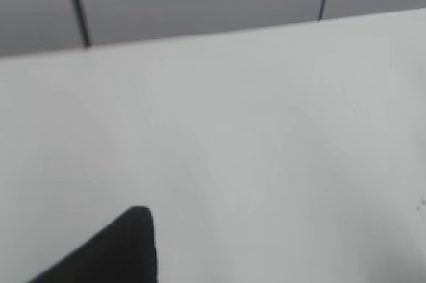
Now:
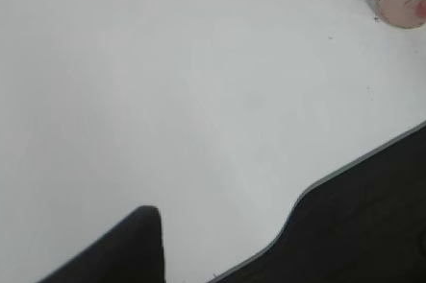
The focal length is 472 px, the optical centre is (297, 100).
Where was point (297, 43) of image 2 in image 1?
out of view
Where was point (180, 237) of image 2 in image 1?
out of view
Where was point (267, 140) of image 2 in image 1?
out of view
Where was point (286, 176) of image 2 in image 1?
out of view
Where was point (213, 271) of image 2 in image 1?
out of view
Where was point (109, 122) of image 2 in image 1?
out of view
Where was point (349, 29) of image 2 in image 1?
out of view
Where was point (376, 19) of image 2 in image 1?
out of view
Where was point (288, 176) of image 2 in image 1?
out of view
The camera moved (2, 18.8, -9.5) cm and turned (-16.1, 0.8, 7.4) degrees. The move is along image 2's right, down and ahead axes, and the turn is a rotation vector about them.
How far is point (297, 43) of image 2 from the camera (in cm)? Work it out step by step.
Match in image 1: out of view, so can't triangulate
Depth ≈ 37.0 cm
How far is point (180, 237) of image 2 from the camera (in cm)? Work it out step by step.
Match in image 1: out of view, so can't triangulate
Depth ≈ 28.8 cm
